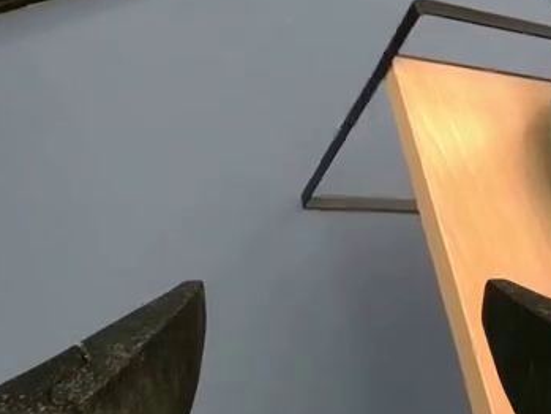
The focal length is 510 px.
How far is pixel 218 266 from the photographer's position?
13.63 inches

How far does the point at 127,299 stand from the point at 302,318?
0.376 ft

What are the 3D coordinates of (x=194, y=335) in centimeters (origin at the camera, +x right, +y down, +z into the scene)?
(-1.5, 2.4, 9.6)

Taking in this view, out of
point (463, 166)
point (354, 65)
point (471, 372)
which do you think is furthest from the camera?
point (354, 65)

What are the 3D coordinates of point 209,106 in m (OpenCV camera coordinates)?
(-0.052, -0.079, 0.408)

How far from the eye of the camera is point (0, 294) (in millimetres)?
300

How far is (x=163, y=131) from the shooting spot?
1.260 ft

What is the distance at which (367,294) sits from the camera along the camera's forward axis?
0.37 meters

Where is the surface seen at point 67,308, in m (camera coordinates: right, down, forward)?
(-0.123, 0.060, 0.307)

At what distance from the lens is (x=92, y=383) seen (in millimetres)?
64

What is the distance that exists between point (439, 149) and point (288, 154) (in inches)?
6.80

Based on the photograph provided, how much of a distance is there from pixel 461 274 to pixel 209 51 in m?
0.30

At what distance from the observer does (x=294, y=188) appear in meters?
0.39

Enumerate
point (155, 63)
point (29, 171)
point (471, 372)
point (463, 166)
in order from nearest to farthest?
1. point (471, 372)
2. point (463, 166)
3. point (29, 171)
4. point (155, 63)

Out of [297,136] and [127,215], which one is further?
[297,136]

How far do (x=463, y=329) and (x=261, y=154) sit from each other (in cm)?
23.0

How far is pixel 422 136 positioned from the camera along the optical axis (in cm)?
25.2

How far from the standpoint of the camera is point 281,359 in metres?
0.33

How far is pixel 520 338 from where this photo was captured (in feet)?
0.29

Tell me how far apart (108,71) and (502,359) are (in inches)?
14.54

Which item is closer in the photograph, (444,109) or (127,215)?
(444,109)

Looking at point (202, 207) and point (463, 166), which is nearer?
point (463, 166)

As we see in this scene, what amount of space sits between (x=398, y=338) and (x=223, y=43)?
28.2 cm
